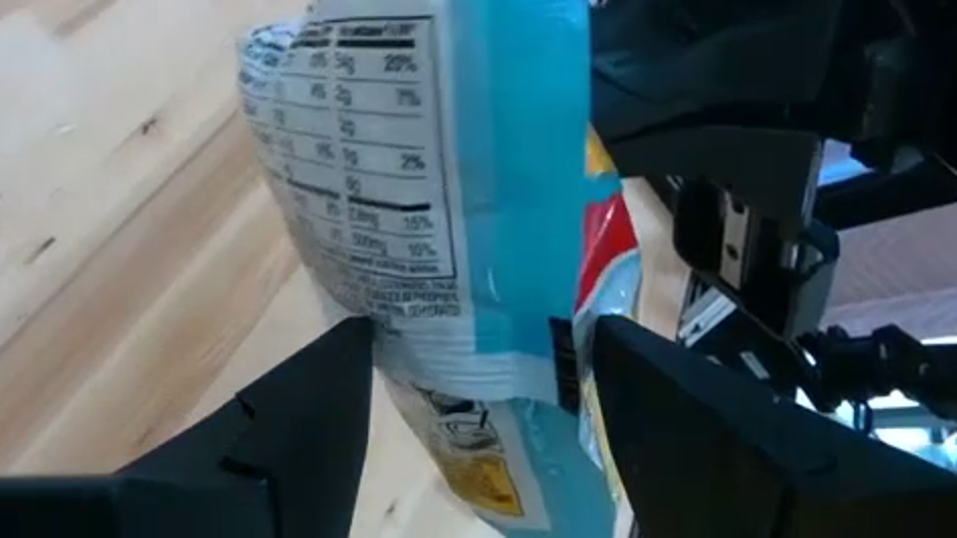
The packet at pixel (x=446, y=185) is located 3.3 cm from the end effector's fingertips.
